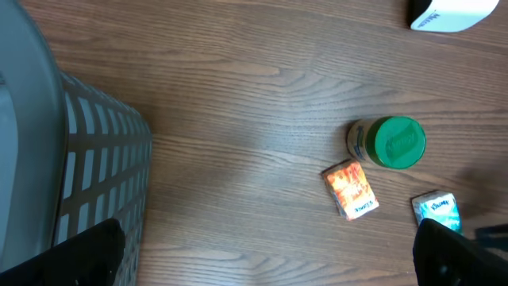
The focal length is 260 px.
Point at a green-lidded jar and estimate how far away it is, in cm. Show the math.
Pixel: (386, 139)
Edge pixels: (347, 142), (425, 142)
Size in pixels = 425 − 347 = 78 px
True size ≈ 9.8 cm
Distance from the camera = focal length × true size / size in pixels = 260 × 9.8 / 78 = 32.7 cm
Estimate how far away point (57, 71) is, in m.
0.106
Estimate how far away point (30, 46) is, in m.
0.101
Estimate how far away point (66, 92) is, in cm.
14.6
